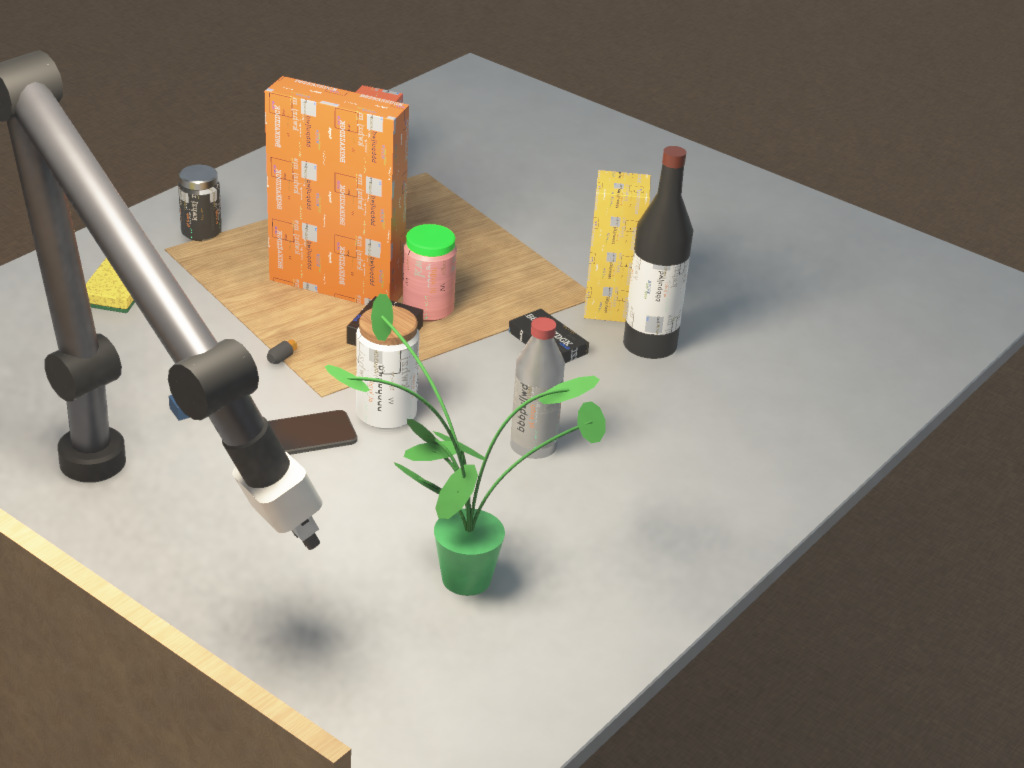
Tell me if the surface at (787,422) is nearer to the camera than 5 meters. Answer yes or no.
Yes
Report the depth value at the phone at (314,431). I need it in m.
2.16 meters
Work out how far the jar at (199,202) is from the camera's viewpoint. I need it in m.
2.49 meters
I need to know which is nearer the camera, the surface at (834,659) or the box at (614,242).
The box at (614,242)
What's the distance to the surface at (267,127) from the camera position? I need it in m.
2.31 meters
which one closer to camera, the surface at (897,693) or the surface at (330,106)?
The surface at (330,106)
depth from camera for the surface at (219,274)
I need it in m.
2.46 meters
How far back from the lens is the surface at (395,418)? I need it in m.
2.17 meters
